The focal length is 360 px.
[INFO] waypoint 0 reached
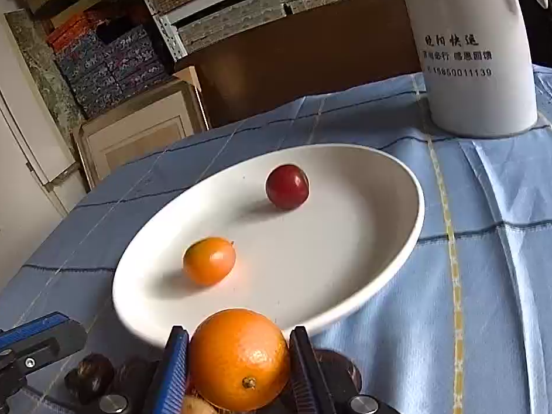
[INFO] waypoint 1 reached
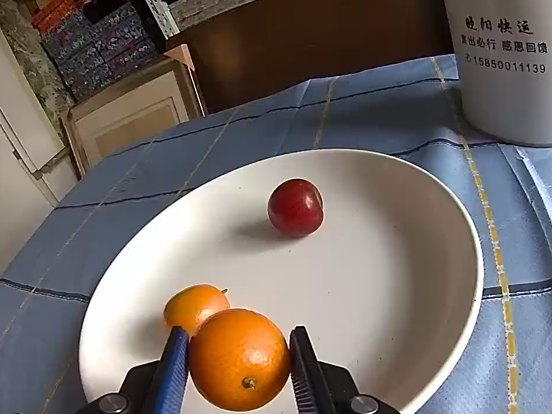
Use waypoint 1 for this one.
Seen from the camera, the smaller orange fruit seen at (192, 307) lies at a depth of 204 millimetres.
